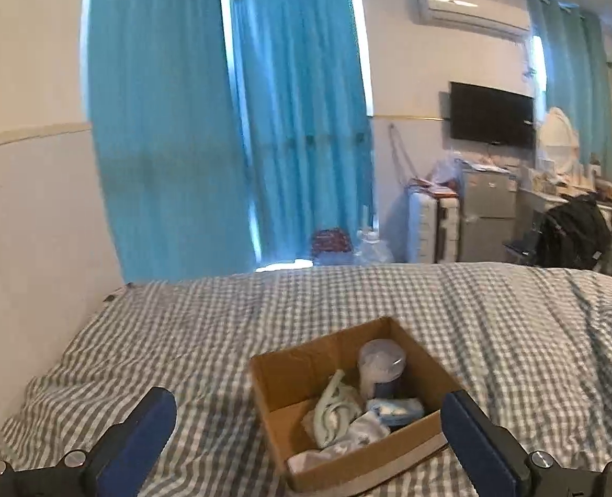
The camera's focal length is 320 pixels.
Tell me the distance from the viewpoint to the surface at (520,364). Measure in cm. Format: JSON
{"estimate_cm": 38.7}
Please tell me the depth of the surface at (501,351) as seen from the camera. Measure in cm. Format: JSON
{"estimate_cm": 42.2}
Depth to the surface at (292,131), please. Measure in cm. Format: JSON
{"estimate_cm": 217.3}
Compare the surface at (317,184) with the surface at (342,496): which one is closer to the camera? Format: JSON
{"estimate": "surface at (342,496)"}
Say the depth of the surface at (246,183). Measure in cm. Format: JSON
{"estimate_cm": 223.6}
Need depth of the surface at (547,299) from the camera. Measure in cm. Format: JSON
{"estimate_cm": 53.8}
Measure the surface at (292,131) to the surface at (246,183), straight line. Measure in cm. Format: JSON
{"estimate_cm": 48.9}
